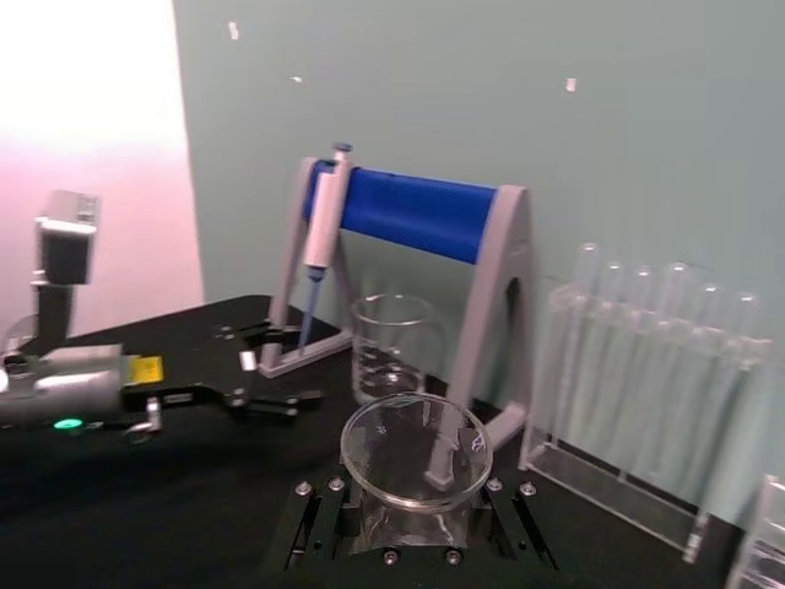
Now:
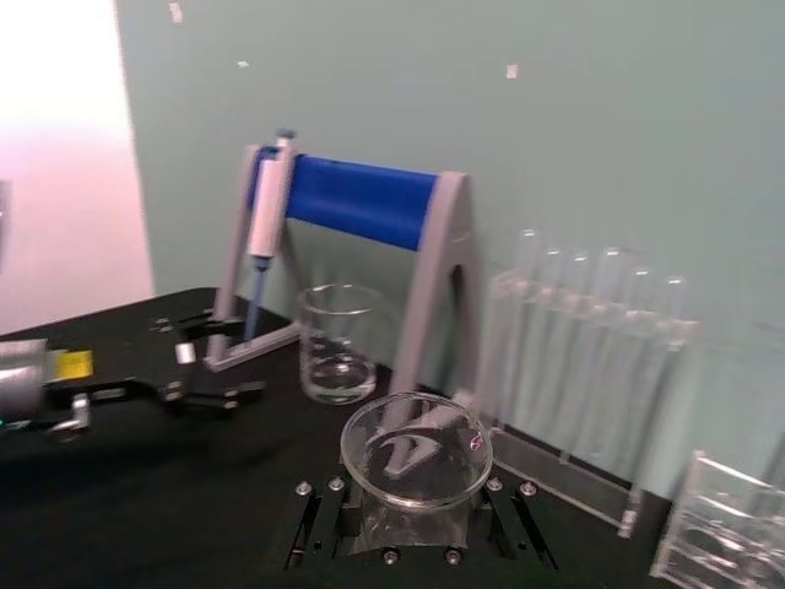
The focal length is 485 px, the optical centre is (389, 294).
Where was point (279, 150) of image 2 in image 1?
[336, 163]
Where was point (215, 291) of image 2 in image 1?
[269, 300]
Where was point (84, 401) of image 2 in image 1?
[156, 405]
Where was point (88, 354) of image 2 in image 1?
[159, 359]
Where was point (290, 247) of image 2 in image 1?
[342, 258]
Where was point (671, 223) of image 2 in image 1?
[742, 238]
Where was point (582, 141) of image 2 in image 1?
[645, 154]
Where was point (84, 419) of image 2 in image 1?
[156, 421]
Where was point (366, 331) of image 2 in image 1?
[417, 342]
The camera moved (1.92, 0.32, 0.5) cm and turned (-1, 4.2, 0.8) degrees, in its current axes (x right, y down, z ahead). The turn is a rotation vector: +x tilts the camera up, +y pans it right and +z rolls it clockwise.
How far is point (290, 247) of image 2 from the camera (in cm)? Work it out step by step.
Same point in image 1: (342, 258)
Lens distortion: small
With the camera's turn undone = (342, 258) rotated by (1, -4.2, -0.8) degrees = (305, 250)
Shift in x = 305 − 290 = 15 px
Pixels from centre = 305 − 389 = -84 px
Depth = (focal length × move right − pixels from centre × move ahead) ÷ shift = (485 × 1.92 − (-84) × 0.5) ÷ 15 = (931.2 − (-42)) ÷ 15 = 973.2 ÷ 15 = 64.9 cm
